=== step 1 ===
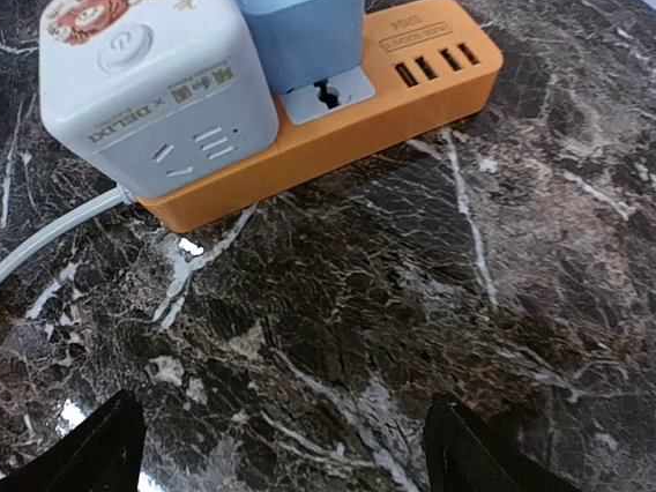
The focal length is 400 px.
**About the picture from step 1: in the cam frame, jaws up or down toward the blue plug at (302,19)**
Up

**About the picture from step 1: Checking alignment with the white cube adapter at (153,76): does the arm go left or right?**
Left

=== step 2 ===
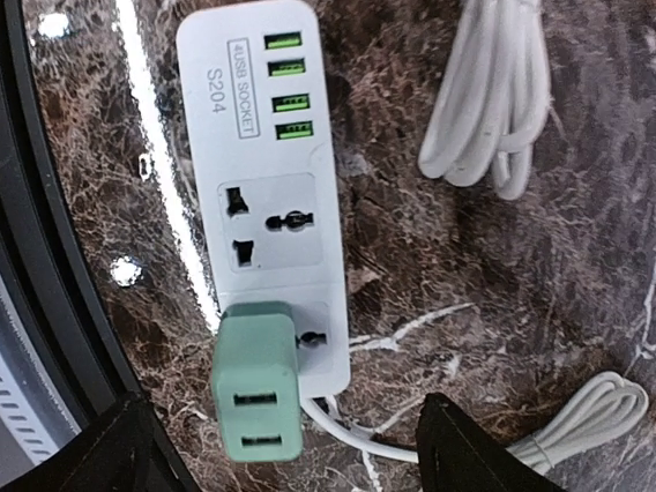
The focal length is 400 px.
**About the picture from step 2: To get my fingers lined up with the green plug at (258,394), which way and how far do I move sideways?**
0.8cm left

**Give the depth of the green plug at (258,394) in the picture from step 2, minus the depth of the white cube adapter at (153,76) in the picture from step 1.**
2.4cm

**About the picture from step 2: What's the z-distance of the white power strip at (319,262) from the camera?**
14.3cm

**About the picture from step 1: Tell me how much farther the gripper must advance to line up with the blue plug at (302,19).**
6.5cm

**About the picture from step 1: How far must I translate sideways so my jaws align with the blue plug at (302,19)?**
0.5cm right

